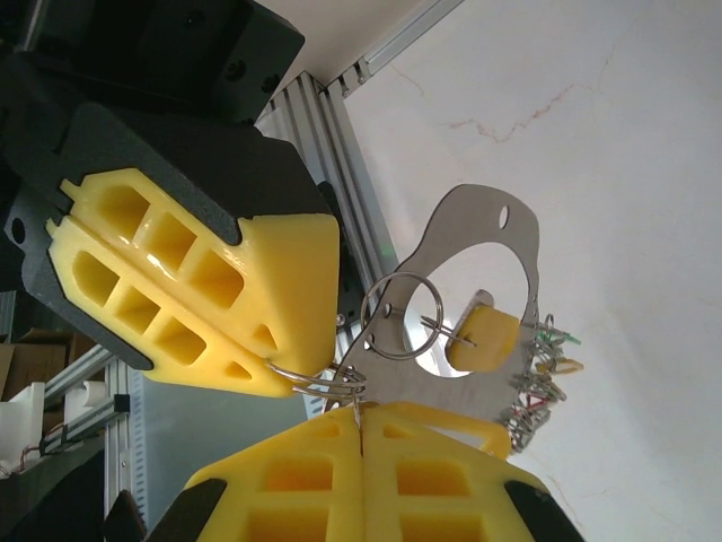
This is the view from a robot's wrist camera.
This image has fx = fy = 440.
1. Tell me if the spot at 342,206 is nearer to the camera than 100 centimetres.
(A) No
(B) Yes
B
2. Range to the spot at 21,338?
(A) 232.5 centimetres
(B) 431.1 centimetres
A
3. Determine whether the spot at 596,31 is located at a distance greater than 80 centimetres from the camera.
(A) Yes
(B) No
B
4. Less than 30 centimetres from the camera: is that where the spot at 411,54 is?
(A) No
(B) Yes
A
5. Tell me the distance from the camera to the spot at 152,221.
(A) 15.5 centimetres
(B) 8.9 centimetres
B
